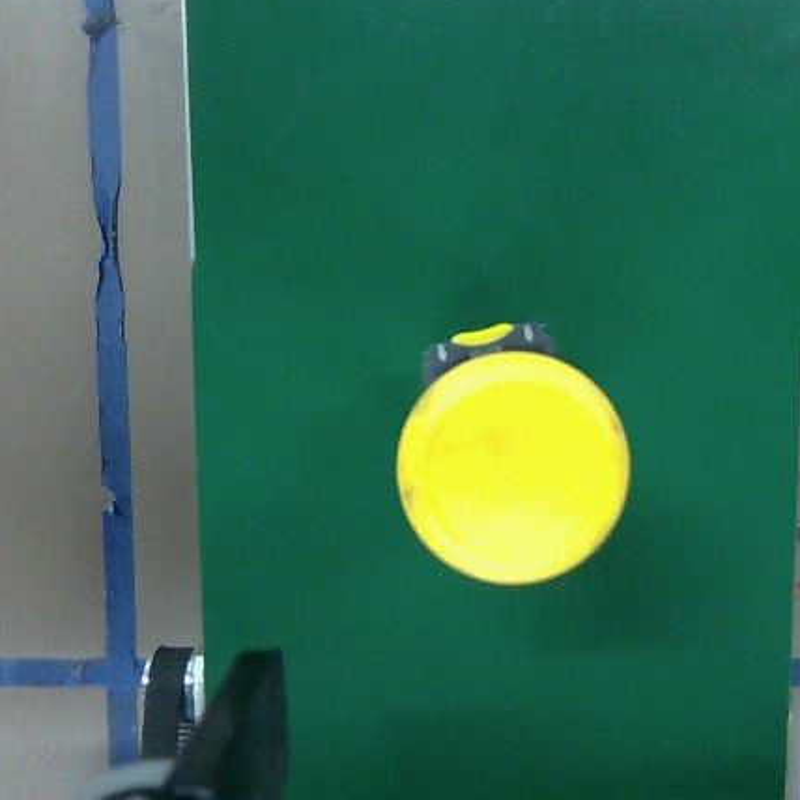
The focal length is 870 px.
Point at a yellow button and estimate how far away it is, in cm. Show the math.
Position in the image: (514, 445)
Edge pixels: (405, 504), (623, 431)
Size in pixels = √((623 - 405)² + (504 - 431)²) = 230 px
Real size ≈ 4.2 cm
Distance from the camera = focal length × real size / size in pixels = 870 × 4.2 / 230 = 15.9 cm
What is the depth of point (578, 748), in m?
0.224
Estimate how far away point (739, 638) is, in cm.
22.1
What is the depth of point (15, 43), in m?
0.273
